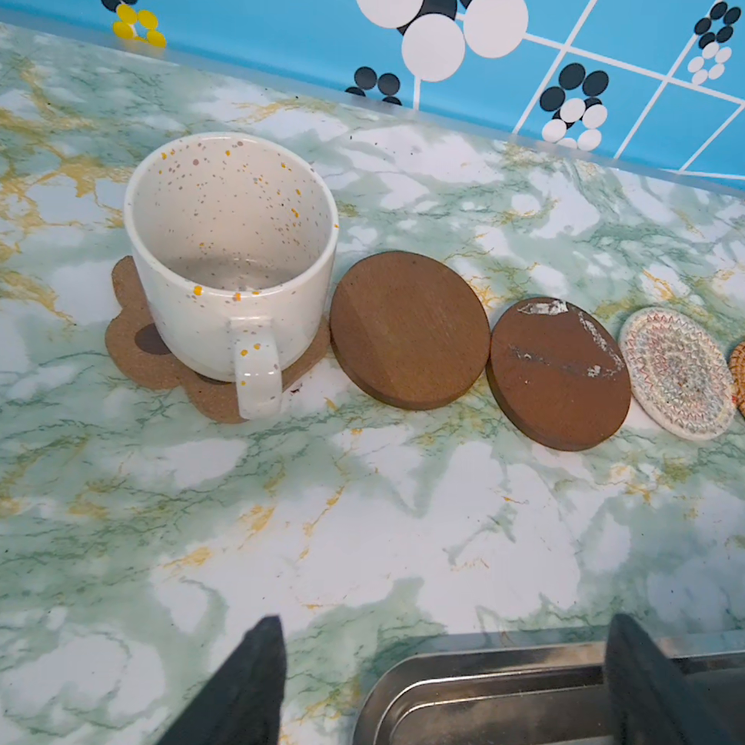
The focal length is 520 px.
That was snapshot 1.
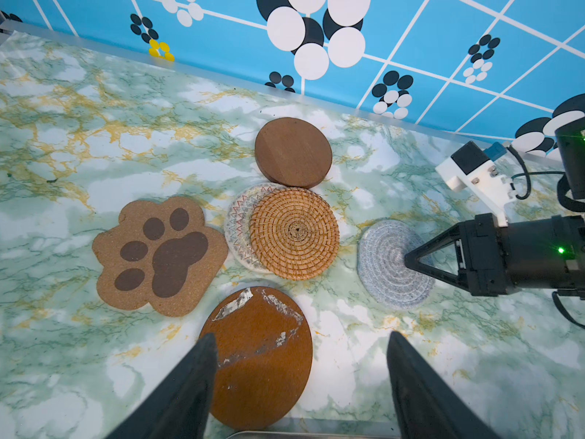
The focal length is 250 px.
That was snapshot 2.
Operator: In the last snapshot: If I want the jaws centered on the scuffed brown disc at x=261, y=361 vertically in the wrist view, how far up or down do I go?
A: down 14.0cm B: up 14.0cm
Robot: A: down 14.0cm
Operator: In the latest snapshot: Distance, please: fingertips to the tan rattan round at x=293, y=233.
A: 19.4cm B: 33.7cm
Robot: A: 19.4cm
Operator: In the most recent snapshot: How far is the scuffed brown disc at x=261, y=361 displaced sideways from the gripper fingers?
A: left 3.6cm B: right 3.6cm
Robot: A: left 3.6cm
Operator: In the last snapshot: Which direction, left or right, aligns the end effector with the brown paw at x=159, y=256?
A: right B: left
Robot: B: left
